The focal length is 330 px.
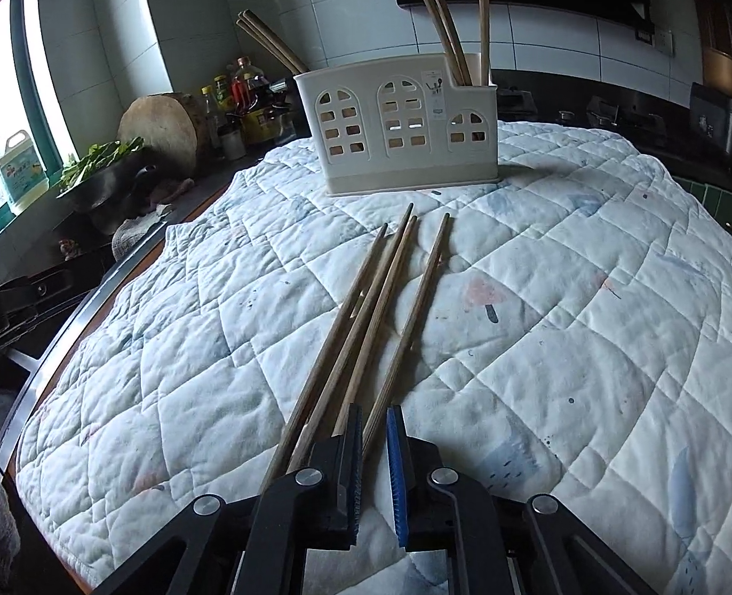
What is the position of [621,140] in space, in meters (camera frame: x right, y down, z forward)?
(0.483, -0.320, 0.434)

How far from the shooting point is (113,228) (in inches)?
25.61

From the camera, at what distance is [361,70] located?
0.825ft

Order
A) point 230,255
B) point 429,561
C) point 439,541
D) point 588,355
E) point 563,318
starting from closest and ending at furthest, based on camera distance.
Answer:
point 439,541
point 429,561
point 588,355
point 563,318
point 230,255

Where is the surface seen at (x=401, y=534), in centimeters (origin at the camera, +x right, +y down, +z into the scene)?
(0.8, 5.5, 6.2)

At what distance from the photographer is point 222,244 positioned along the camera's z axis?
32.3cm

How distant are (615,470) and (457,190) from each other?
0.280 metres

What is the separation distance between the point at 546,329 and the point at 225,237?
31.9 centimetres

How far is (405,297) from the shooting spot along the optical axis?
0.200 meters

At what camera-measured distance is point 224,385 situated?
0.175 meters

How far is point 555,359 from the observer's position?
144 mm

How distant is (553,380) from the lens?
0.136 m

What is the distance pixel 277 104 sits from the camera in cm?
74.7

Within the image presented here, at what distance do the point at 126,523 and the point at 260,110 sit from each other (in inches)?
36.42

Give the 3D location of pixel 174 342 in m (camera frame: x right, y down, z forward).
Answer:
(-0.144, 0.030, 0.216)

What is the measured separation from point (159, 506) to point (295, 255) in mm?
210

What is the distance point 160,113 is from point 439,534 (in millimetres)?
929

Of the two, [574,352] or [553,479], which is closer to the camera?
[553,479]

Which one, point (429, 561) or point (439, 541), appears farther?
point (429, 561)

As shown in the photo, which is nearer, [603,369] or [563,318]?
[603,369]

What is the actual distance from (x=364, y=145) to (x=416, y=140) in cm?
5.2

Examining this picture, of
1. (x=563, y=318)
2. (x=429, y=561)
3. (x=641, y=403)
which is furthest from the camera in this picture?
(x=563, y=318)

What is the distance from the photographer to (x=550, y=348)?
150 millimetres
